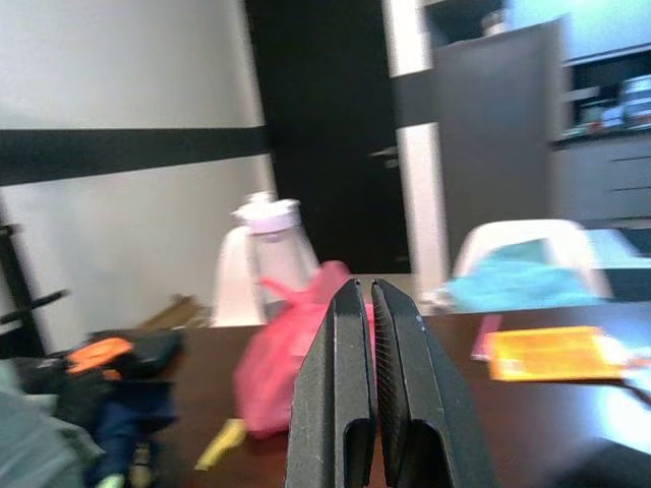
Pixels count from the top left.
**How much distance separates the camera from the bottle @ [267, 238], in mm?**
525

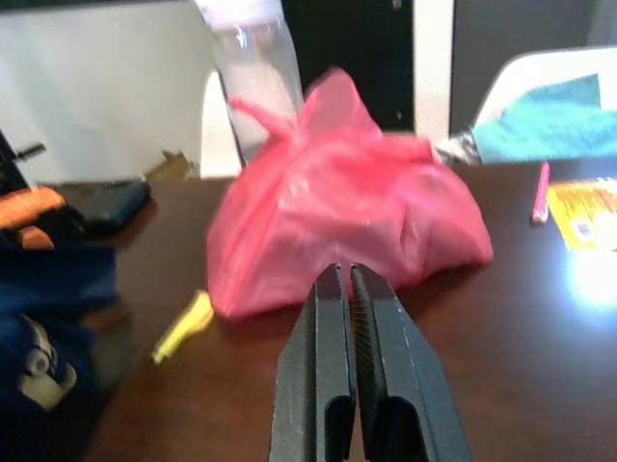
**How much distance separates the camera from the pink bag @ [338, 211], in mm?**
237

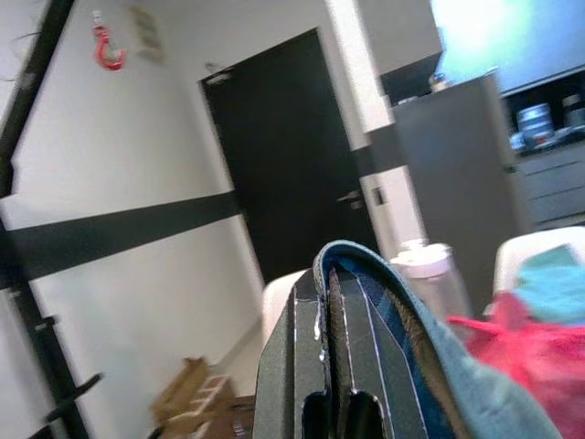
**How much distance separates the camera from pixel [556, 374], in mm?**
379

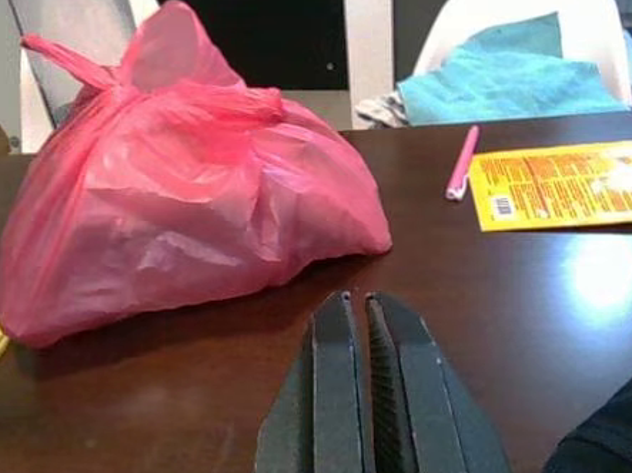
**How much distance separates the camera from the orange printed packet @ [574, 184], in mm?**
391

